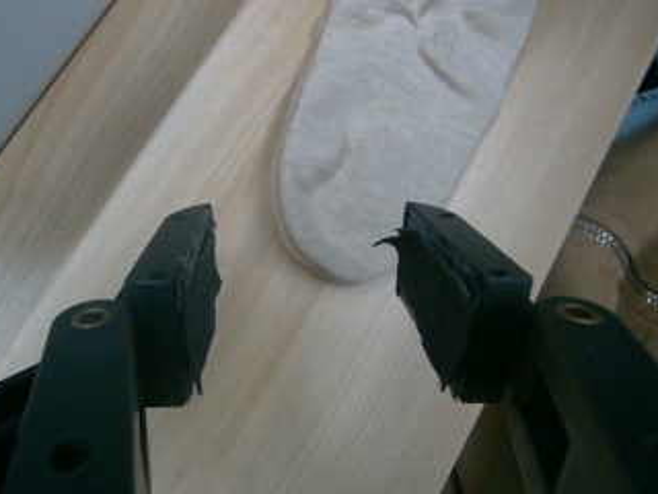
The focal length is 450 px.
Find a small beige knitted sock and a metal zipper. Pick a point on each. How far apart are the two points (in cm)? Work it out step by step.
Small beige knitted sock: pixel (399, 89), depth ≈ 19.6 cm
Metal zipper: pixel (587, 227), depth ≈ 20.6 cm
Gap in the image plane ≈ 10.8 cm
Depth gap = 20.6 - 19.6 = 1.0 cm
Straight-line distance = sqrt(gap in the image plane^2 + depth gap^2) = sqrt(10.8^2 + 1.0^2) = 10.8 cm
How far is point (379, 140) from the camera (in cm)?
19.2
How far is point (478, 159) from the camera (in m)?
0.199
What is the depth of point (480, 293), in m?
0.078
